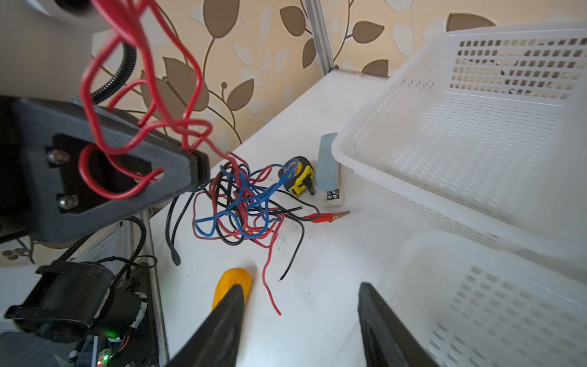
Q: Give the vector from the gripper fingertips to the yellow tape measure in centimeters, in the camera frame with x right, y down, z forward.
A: (-0.3, -5.7, 30.7)
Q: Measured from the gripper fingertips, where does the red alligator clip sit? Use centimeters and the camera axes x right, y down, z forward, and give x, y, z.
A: (4.3, 1.3, 26.6)
